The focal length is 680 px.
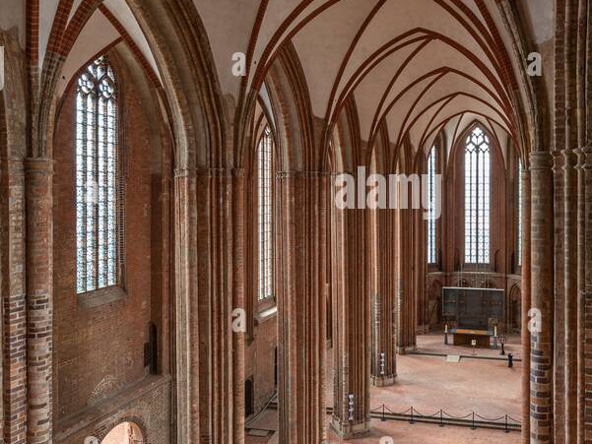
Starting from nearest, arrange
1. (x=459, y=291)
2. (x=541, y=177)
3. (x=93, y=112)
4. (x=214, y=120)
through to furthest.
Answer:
(x=541, y=177) → (x=214, y=120) → (x=93, y=112) → (x=459, y=291)

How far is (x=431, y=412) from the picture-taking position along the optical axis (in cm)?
1671

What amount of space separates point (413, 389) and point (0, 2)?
49.8ft

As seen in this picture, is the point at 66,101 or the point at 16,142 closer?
the point at 16,142

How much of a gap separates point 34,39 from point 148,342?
8016 mm

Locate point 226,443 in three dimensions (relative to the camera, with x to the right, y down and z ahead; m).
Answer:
(-0.92, 3.06, 9.48)

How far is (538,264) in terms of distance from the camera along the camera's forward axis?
5.92 meters

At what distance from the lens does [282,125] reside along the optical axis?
13.2 metres

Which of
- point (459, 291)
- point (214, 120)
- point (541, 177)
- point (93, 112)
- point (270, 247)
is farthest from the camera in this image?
point (459, 291)

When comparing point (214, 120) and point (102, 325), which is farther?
point (102, 325)

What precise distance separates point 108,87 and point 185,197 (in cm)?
402

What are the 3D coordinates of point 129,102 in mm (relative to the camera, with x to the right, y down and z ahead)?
(-2975, -2174, 13033)

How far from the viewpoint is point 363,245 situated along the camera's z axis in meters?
16.6

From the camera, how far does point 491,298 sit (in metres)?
25.7

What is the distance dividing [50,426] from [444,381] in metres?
14.4

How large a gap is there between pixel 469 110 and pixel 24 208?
18.9 meters

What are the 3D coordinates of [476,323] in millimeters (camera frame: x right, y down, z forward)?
(7114, 3992, 25812)

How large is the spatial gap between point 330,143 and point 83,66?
16.9ft

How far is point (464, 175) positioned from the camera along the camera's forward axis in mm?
27595

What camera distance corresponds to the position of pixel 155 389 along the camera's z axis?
1352 centimetres

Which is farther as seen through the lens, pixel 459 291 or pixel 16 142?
pixel 459 291

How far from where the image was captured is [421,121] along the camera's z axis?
22454mm

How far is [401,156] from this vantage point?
21944 mm
